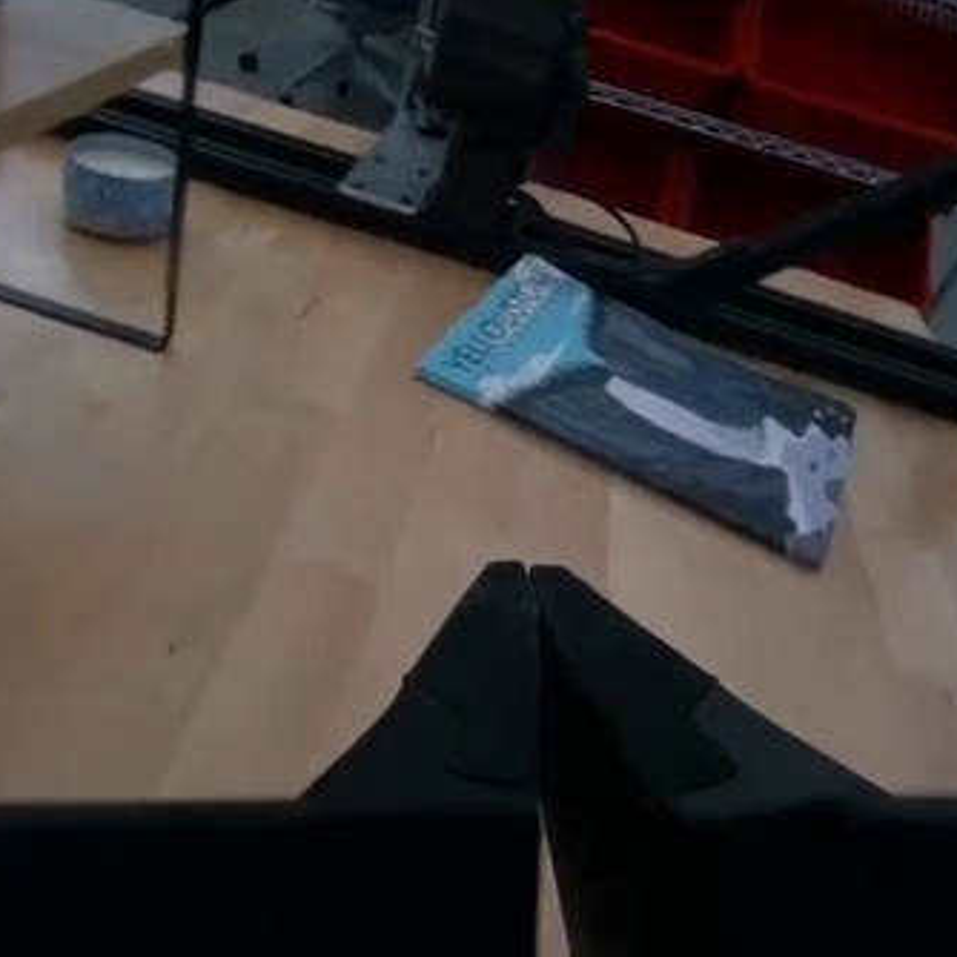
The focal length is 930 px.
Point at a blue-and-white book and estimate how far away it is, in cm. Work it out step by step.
Pixel: (734, 439)
Endpoints: (470, 312), (842, 492)
Span in the image = √((842 - 470)² + (492 - 312)²) = 413 px
True span ≈ 21.6 cm
Distance = focal length × true span / span in the image = 930 × 21.6 / 413 = 48.6 cm
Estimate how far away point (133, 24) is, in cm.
33.6
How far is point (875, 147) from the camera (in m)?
1.711
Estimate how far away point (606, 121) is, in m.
1.759
